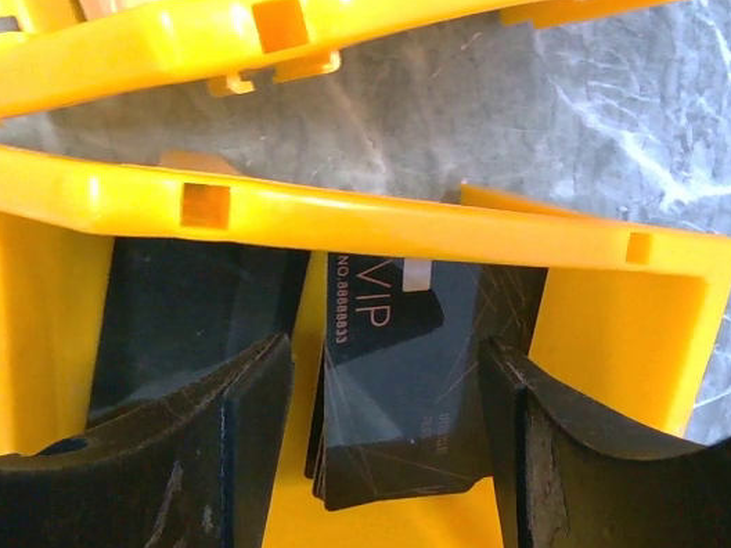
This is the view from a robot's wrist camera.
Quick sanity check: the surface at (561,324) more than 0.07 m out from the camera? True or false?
true

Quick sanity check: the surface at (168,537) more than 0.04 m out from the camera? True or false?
true

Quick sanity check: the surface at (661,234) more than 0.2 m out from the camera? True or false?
false

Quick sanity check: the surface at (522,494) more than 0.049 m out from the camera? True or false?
true

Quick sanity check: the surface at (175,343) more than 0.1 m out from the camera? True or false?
true

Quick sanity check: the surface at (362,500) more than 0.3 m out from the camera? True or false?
false

